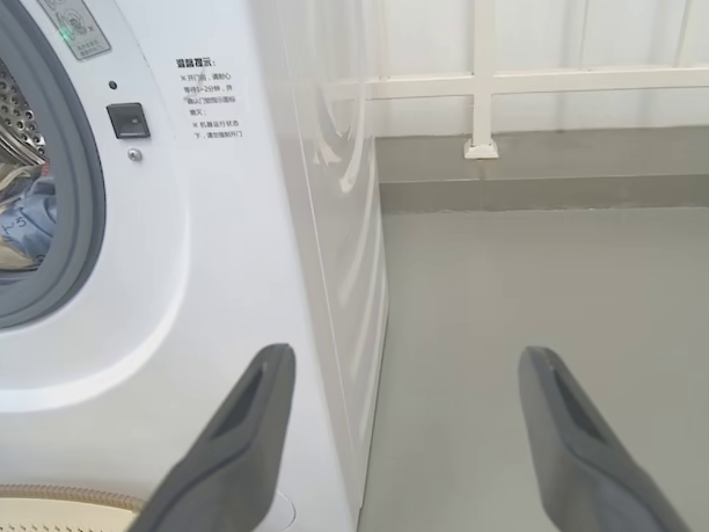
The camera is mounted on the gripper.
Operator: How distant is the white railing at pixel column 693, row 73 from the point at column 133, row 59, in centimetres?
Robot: Around 116 centimetres
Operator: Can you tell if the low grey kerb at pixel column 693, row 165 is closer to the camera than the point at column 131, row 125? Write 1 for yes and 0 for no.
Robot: 0
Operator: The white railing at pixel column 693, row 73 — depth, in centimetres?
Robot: Around 114 centimetres
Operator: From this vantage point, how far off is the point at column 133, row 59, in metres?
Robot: Around 0.35 metres
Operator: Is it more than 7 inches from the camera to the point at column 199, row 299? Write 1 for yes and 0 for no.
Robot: 1
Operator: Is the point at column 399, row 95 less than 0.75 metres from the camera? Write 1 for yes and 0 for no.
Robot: 0
